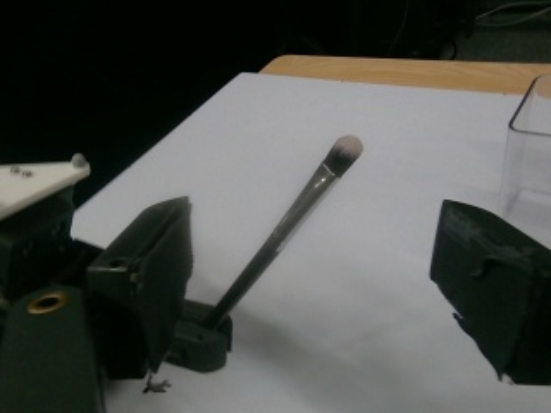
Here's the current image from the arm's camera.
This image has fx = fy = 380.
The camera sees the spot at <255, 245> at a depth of 35.1 centimeters.
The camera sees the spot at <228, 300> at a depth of 16.7 centimeters.
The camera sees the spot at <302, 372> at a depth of 25.7 centimeters.
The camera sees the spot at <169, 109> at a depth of 111.9 centimeters.
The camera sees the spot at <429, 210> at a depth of 31.7 centimeters.
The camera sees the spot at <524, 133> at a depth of 20.8 centimeters.
